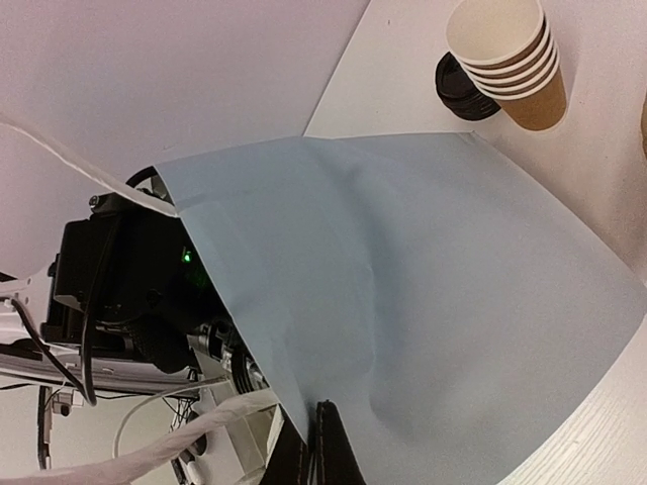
Does the surface at (425, 68) appear closer to the camera than the surface at (580, 201) in this picture? Answer yes or no. No.
the camera and the surface at (547, 117) less than 20 inches apart? Answer yes or no. Yes.
hey which is further back, the surface at (500, 132) or the surface at (94, 270) Looks like the surface at (500, 132).
Depth reading at the surface at (300, 130)? Report lengths in inches. I'd estimate 24.9 inches.
What's the z-distance of the surface at (207, 127) from the camera? Report lengths in inches. The surface at (207, 127) sits about 21.2 inches away.
